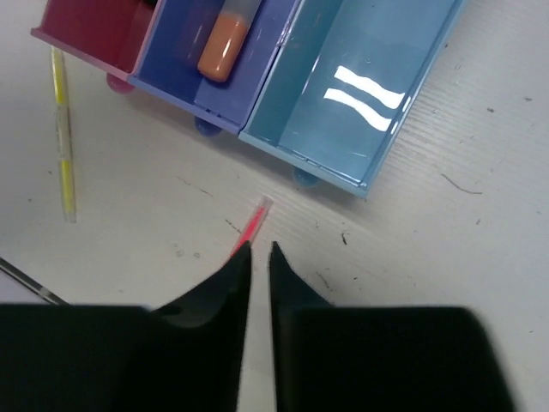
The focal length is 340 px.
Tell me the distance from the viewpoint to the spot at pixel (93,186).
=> roughly 29.0 centimeters
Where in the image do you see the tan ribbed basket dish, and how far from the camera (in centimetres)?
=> no tan ribbed basket dish in view
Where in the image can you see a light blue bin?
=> (344,95)
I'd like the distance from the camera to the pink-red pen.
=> roughly 26.0 centimeters
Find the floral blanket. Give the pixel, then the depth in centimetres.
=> not found
